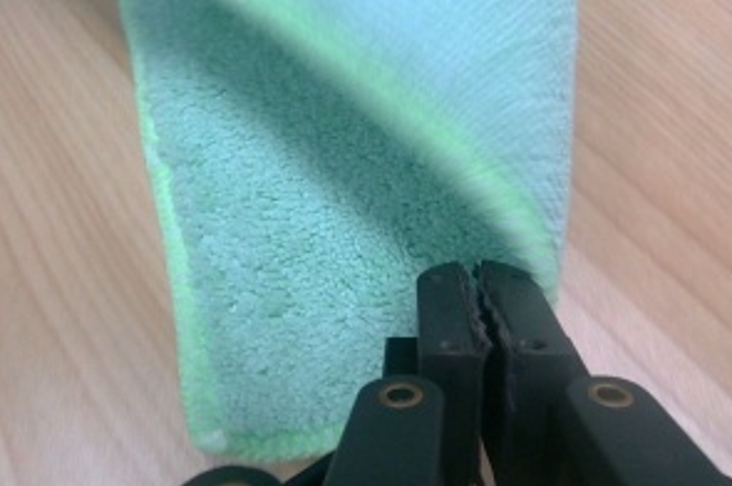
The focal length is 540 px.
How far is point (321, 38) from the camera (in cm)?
13.9
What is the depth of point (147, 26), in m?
0.149
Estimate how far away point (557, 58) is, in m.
0.126
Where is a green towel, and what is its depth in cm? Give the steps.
Pixel: (356, 102)
Opposite edges: (160, 220), (564, 220)
Size in pixels = 564 − 160 = 404 px
True size ≈ 8.7 cm
Distance = focal length × true size / size in pixels = 540 × 8.7 / 404 = 11.6 cm
